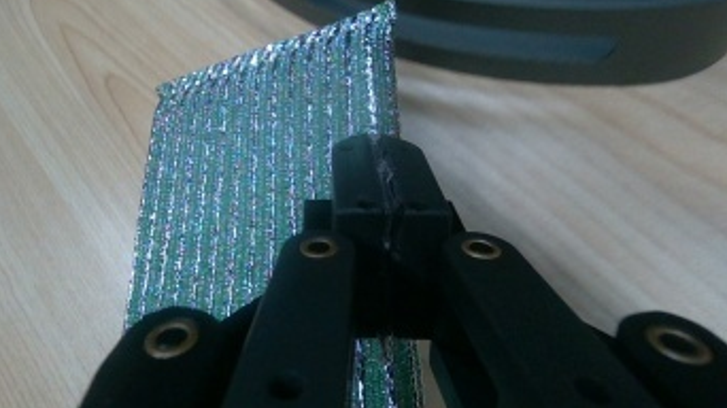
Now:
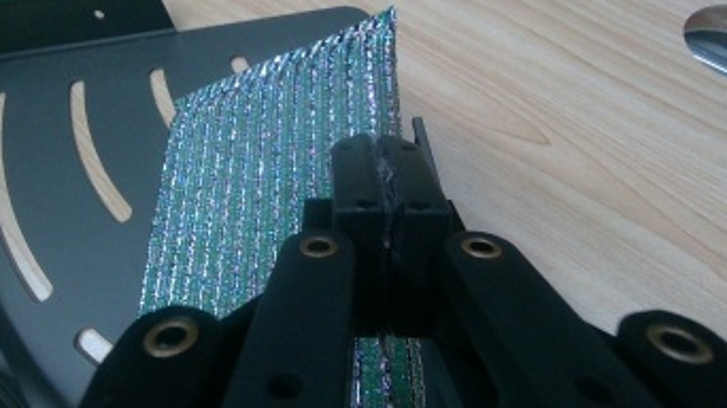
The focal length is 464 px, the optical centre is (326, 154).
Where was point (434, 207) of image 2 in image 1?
on the gripper
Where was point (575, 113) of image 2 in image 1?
out of view
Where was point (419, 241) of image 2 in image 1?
on the gripper
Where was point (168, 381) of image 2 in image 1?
on the gripper
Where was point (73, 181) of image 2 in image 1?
out of view
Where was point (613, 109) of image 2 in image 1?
out of view
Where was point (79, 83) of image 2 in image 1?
out of view
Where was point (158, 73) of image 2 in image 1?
out of view
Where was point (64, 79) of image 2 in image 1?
out of view
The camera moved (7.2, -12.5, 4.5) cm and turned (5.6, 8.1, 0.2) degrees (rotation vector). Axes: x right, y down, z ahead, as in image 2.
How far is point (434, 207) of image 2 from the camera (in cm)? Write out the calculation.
Same point in image 1: it moves with the camera, so can't triangulate
Estimated depth ≈ 7.8 cm
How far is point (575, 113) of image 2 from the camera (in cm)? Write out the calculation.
Same point in image 1: out of view, so can't triangulate
Estimated depth ≈ 20.1 cm
